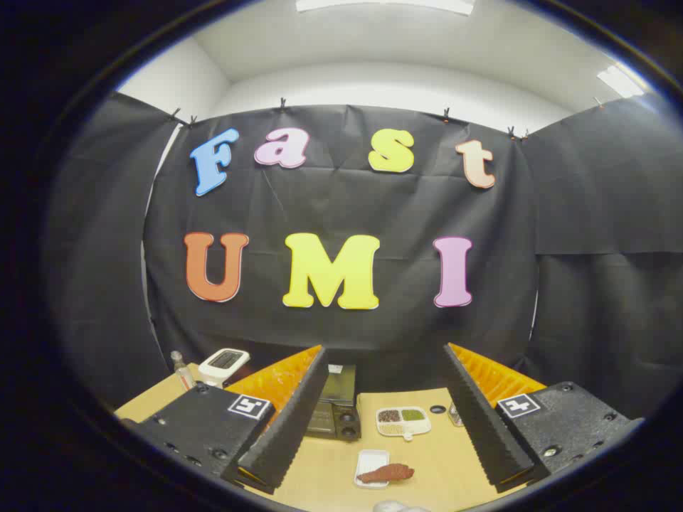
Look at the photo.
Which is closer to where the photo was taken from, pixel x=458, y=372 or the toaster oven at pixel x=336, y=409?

pixel x=458, y=372

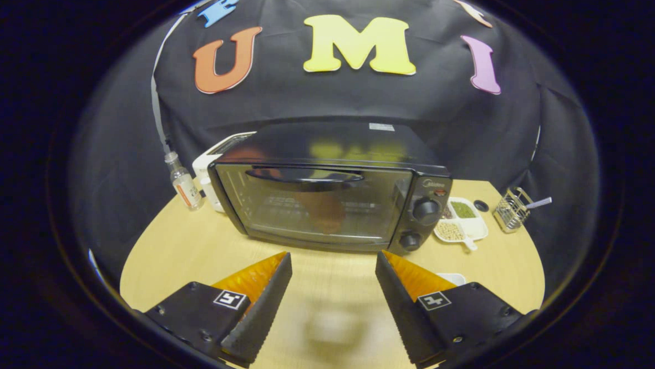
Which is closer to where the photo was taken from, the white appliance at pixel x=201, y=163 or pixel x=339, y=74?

the white appliance at pixel x=201, y=163

